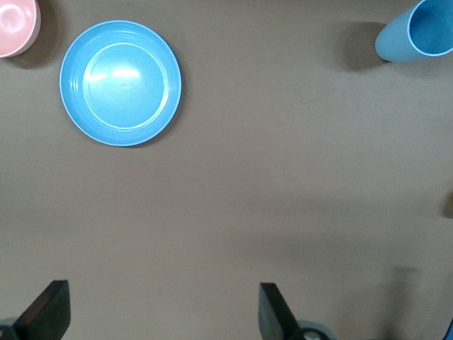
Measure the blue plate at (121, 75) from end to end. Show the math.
Real size ~ 19.7 cm
Opposite edges: (120, 21), (120, 145)
Apparent size = 145 - 21 = 124 px
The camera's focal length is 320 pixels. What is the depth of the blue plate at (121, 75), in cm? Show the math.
Depth = focal length * real size / apparent size = 320 * 19.7 / 124 = 50.8 cm
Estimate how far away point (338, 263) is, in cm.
58.0
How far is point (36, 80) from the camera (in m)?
0.545
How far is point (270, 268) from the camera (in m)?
0.586
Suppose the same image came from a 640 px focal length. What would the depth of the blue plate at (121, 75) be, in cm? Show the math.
Depth = focal length * real size / apparent size = 640 * 19.7 / 124 = 101.7 cm
